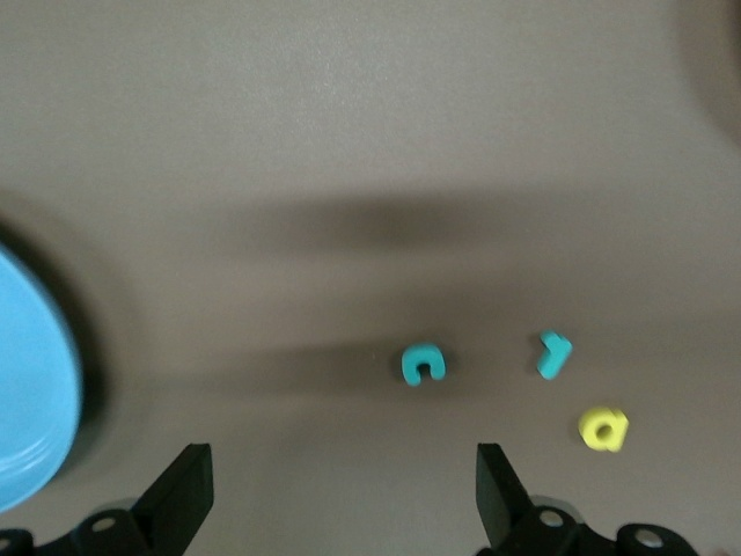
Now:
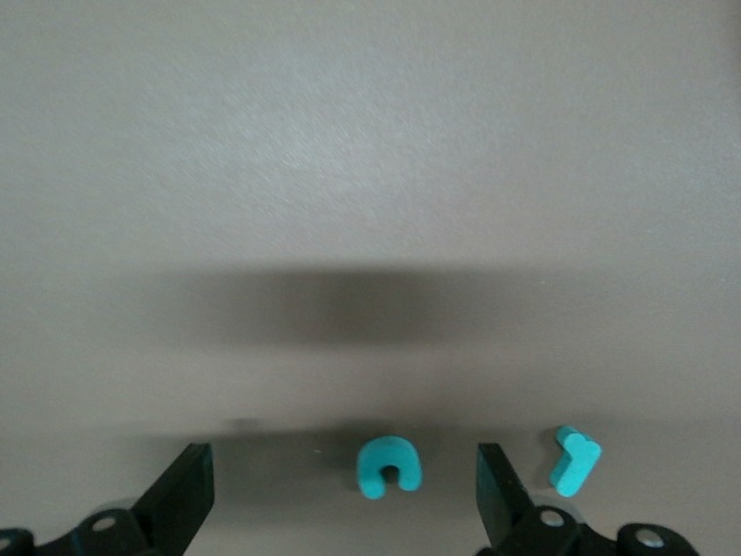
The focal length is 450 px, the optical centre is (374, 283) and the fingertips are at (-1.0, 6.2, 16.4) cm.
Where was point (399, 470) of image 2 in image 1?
[430, 366]
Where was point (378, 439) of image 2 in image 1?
[413, 345]
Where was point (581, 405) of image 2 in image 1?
[558, 315]
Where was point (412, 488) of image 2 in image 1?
[440, 377]
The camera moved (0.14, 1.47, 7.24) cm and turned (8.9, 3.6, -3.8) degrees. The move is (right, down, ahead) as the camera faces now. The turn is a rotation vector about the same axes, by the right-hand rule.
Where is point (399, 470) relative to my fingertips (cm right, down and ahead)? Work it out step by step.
Match in image 1: (430, 366)
Lens distortion: small
Corrected for the turn = (430, 366) rotated by (-8.9, -3.6, 3.8) degrees = (395, 443)
Shift in y = 443 − 470 = -27 px
Pixels from centre = 443 − 283 = 160 px
Depth = (focal length × move down − pixels from centre × move ahead) / shift = (450 × 1.47 − 160 × 7.24) / (-27) = (661.5 − 1158.4) / (-27) = -496.9 / (-27) = 18.4 cm
Right of the camera = (x − centre x) × depth / focal length = (399 − 374) × 18.4 / 450 = 1.0 cm
Down from the camera = (y − centre y) × depth / focal length = (470 − 283) × 18.4 / 450 = 7.6 cm
Offset = (right, down, depth) − fingertips = (1.0, 7.6, 18.4) − (-1.0, 6.2, 16.4) = (2.0, 1.4, 2.0) cm
Between the fingers? no
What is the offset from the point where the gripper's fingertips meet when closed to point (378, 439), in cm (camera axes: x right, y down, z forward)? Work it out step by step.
Match in image 1: (413, 345)
Lens distortion: small
Corrected for the turn = (413, 345) rotated by (-8.9, -3.6, 3.8) degrees = (379, 420)
Shift in y = 420 − 439 = -19 px
Pixels from centre = 420 − 283 = 137 px
Depth = (focal length × move down − pixels from centre × move ahead) / shift = (450 × 1.47 − 137 × 7.24) / (-19) = (661.5 − 991.88) / (-19) = -330.38 / (-19) = 17.4 cm
Right of the camera = (x − centre x) × depth / focal length = (378 − 374) × 17.4 / 450 = 0.2 cm
Down from the camera = (y − centre y) × depth / focal length = (439 − 283) × 17.4 / 450 = 6.0 cm
Offset = (right, down, depth) − fingertips = (0.2, 6.0, 17.4) − (-1.0, 6.2, 16.4) = (1.2, -0.2, 1.0) cm
Between the fingers? maybe
